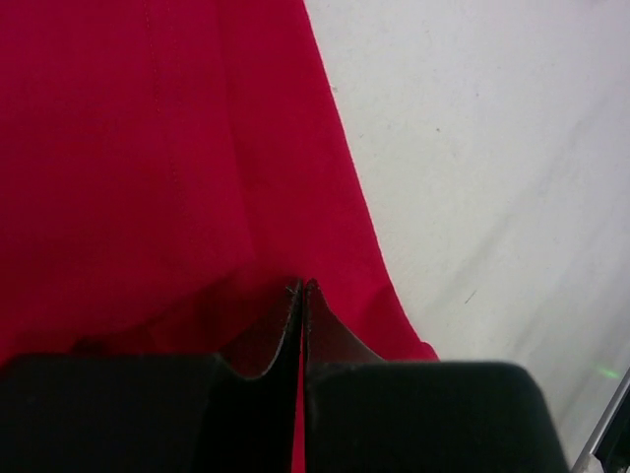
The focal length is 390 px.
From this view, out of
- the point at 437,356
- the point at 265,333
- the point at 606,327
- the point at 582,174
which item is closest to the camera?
the point at 265,333

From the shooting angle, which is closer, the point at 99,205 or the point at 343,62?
the point at 99,205

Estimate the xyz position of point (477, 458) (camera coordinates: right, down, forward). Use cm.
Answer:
(1.2, 1.7, 2.9)

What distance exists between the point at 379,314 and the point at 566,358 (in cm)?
23.3

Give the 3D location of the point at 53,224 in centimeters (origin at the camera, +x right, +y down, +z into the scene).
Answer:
(-7.2, -0.4, 10.2)

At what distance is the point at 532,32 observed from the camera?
0.709 feet

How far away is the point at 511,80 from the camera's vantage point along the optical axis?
21.3cm

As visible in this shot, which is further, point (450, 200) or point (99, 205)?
point (450, 200)

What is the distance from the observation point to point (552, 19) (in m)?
0.225

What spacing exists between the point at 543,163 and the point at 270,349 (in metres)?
0.237

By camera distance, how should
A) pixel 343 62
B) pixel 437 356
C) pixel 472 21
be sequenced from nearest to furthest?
pixel 343 62
pixel 472 21
pixel 437 356

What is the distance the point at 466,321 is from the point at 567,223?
12.2 centimetres

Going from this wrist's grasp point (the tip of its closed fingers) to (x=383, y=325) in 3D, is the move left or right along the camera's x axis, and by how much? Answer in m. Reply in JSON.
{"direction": "right", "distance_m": 0.037}

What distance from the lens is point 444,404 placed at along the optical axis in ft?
0.103

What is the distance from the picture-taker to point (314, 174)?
148 mm

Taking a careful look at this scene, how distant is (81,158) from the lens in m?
0.104

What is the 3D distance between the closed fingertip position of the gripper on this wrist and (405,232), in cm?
6.8

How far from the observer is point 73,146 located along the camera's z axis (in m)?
0.103

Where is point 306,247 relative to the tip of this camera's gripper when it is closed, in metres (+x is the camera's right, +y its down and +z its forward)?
(0.002, -0.021, 0.004)

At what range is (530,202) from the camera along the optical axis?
244 mm

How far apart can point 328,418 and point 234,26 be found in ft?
0.427

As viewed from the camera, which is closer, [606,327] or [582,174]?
[582,174]

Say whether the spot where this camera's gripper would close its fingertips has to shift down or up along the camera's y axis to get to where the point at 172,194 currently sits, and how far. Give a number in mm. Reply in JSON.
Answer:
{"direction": "up", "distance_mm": 38}

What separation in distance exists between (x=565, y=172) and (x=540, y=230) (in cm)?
4.6

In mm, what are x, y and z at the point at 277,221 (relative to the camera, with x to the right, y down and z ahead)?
(-17, -7, 143)

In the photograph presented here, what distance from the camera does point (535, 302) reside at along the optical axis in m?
0.269
